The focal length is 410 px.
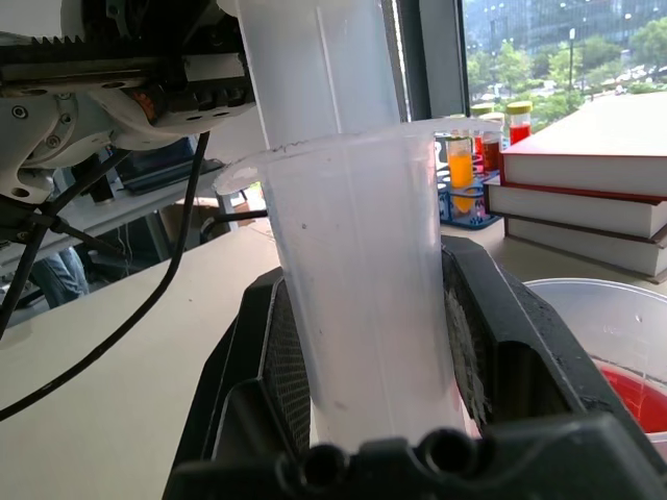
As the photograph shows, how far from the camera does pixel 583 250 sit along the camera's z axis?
37.6cm

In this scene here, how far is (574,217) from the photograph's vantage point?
1.179 ft

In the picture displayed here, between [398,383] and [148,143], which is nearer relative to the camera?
[398,383]

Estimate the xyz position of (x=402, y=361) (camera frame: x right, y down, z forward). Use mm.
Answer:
(15, 22, 82)

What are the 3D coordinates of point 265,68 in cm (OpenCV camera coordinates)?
(-1.2, -3.4, 7.6)

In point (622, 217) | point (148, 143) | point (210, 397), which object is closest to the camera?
point (210, 397)

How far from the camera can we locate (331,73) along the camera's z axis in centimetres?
7.3

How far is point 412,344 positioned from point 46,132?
0.189 m

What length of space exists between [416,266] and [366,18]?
0.045 m

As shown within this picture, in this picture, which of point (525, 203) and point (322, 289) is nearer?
point (322, 289)

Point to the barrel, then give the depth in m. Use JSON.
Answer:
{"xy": [360, 280], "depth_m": 0.076}

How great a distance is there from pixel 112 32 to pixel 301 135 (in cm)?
7.6

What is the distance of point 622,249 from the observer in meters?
0.346

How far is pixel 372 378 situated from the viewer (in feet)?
0.270

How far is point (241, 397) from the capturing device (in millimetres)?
60

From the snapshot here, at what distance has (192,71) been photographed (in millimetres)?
124

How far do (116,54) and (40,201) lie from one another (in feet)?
0.433

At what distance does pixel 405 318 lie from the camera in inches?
3.12
